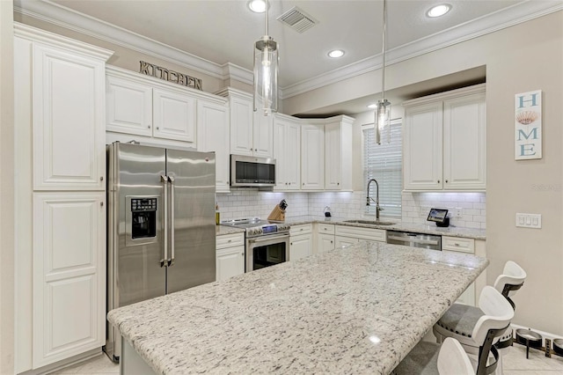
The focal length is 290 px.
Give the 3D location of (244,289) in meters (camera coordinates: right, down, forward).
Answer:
(-0.17, 0.48, 1.37)

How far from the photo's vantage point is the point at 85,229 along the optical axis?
7.58ft

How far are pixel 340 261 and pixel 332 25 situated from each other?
231 centimetres

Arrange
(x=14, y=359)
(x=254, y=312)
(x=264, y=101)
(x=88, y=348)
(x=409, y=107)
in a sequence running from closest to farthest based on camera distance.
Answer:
(x=254, y=312) < (x=264, y=101) < (x=14, y=359) < (x=88, y=348) < (x=409, y=107)

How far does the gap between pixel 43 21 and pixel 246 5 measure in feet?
5.94

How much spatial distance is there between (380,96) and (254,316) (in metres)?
3.40

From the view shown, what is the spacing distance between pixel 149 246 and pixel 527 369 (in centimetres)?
317

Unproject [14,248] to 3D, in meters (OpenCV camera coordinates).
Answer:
(-1.82, 0.42, 1.96)

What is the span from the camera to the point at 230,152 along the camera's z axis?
3586mm

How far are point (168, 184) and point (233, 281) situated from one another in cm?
145

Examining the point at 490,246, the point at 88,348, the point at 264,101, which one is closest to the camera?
the point at 264,101

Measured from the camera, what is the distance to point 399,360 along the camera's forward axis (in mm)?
816

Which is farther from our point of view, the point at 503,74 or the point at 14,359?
the point at 503,74

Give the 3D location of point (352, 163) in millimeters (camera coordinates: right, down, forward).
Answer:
(1124, -384, 4578)

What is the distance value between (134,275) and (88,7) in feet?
7.88

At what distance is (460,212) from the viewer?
3.45 meters

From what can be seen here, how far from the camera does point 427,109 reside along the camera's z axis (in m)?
3.46

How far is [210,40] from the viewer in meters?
3.16

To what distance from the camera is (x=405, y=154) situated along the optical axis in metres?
3.68

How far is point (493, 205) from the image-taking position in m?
2.76

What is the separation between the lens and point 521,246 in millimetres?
2592

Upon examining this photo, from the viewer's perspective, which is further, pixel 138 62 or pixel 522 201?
pixel 138 62

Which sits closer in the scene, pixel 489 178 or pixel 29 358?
pixel 29 358
